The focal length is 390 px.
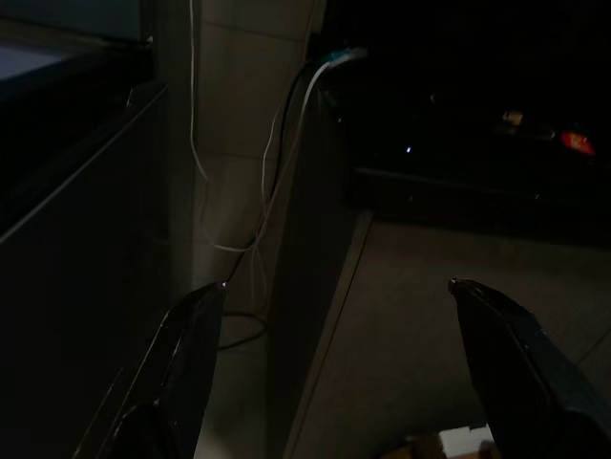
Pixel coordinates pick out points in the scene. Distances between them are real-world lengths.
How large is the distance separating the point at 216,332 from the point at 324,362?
440 mm

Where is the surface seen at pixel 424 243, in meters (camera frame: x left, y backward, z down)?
(-0.129, -0.408, 0.022)

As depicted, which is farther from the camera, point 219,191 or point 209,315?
point 219,191

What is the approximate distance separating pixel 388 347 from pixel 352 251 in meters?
0.17

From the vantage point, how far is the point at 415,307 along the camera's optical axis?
0.46 metres

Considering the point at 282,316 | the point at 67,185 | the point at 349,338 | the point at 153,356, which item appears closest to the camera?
the point at 153,356

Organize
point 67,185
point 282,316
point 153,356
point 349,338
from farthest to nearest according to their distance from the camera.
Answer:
point 282,316 → point 349,338 → point 67,185 → point 153,356

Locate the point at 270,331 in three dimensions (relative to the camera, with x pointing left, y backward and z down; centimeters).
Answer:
(8.4, -100.7, 28.4)

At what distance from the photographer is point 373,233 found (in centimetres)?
39.9

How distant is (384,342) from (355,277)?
4.80 inches

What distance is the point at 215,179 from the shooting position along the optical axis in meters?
0.90

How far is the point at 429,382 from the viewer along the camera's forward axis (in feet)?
1.81

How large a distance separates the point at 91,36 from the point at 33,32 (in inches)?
1.97

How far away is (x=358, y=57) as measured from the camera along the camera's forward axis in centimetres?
69.5

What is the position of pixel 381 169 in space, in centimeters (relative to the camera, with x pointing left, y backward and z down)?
(-7.5, -36.5, -5.0)

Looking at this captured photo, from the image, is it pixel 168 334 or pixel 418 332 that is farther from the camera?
pixel 418 332

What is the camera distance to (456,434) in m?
0.59

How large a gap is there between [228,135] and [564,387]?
2.752 feet

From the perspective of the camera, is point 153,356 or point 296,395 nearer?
point 153,356

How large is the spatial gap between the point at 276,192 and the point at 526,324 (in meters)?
0.84

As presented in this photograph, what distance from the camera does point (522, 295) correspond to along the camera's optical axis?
466mm

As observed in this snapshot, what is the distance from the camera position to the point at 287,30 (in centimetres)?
76.1

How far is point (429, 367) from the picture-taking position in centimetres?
53.0
